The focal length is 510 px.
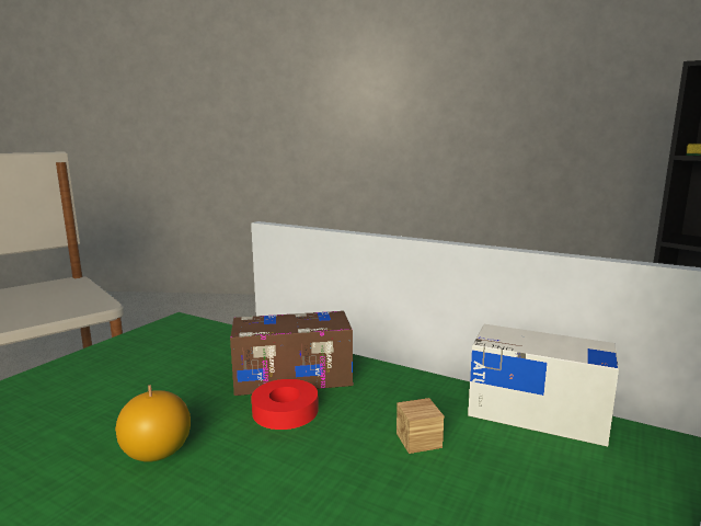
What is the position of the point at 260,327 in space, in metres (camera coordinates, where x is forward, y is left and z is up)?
(0.565, 0.101, -0.072)

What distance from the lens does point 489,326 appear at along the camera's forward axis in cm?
54.0

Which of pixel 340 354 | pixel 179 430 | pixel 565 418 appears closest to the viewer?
pixel 179 430

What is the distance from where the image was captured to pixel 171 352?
664 mm

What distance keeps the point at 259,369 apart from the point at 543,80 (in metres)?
2.449

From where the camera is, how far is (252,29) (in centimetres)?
255.7

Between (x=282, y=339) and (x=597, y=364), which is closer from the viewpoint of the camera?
(x=597, y=364)

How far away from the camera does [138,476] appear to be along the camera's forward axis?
1.395ft

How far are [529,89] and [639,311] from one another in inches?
84.55

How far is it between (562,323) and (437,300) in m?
0.185

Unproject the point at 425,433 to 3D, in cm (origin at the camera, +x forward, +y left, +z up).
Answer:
(45.2, -6.7, -15.2)

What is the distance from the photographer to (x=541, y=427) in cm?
48.2

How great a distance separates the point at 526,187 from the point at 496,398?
2346 mm

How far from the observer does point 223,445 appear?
1.529 feet

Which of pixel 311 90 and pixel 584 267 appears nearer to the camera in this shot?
pixel 584 267

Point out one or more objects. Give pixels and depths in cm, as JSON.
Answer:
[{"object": "box", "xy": [544, 382], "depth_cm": 47.1}, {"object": "block", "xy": [420, 425], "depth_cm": 44.9}]

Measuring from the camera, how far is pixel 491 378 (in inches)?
19.37

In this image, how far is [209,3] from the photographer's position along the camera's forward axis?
2.543 meters
